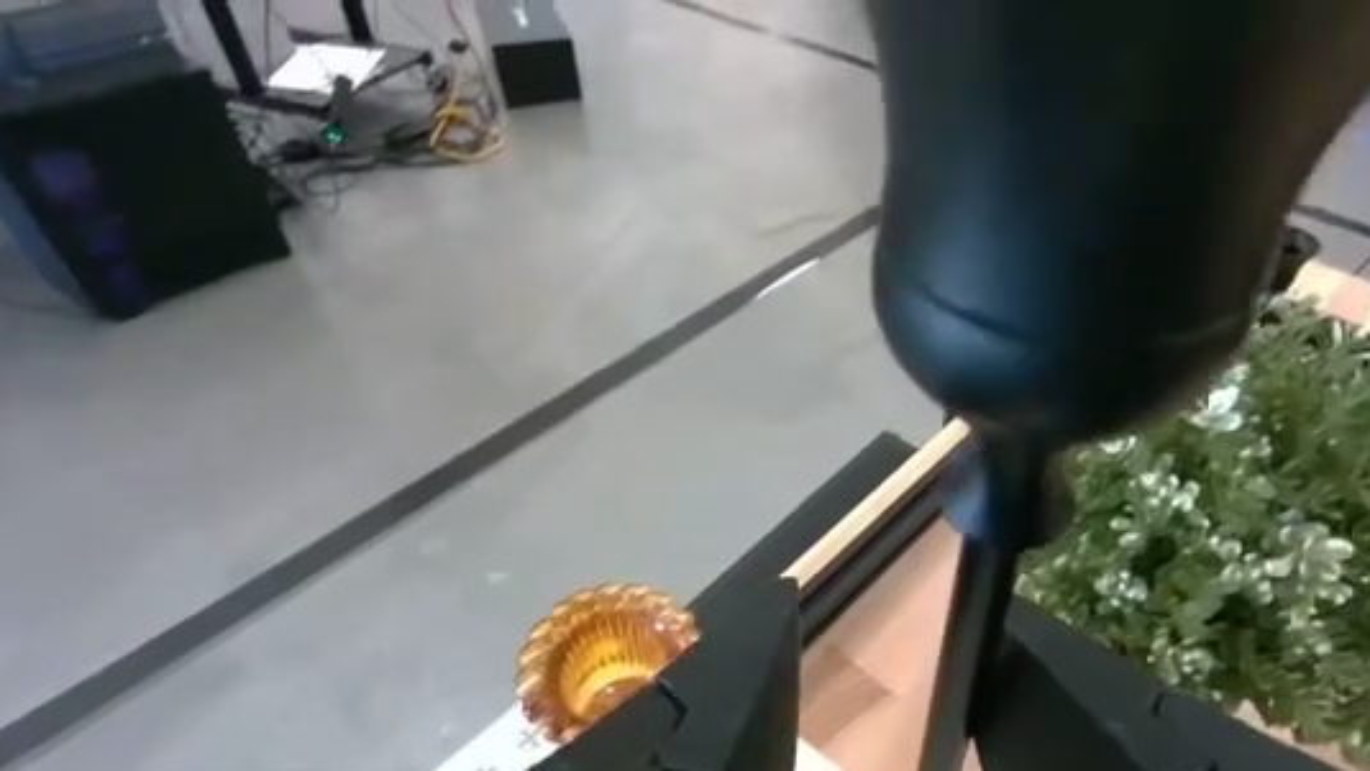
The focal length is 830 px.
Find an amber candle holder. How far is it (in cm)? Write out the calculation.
Position in the image: (620, 628)
Endpoints: (520, 703), (668, 598)
Size in pixels = √((668 - 520)² + (703 - 598)²) = 181 px
Real size ≈ 3.6 cm
Distance from the camera = focal length · real size / size in pixels = 830 · 3.6 / 181 = 16.5 cm
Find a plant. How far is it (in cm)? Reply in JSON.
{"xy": [1268, 562], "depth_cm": 25.1}
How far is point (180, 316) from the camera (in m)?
1.989
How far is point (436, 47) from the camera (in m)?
2.877
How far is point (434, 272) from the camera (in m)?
2.137
